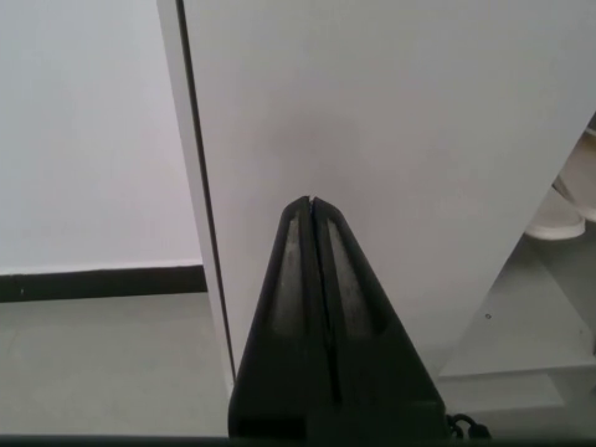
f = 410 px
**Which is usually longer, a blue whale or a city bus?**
A blue whale.

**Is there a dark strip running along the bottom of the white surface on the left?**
Yes, there is.

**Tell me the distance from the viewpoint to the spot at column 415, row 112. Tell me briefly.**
Close to 26.1 centimetres.

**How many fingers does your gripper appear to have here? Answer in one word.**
Two

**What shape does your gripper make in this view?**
It looks like a tall wedge that narrows towards its tip.

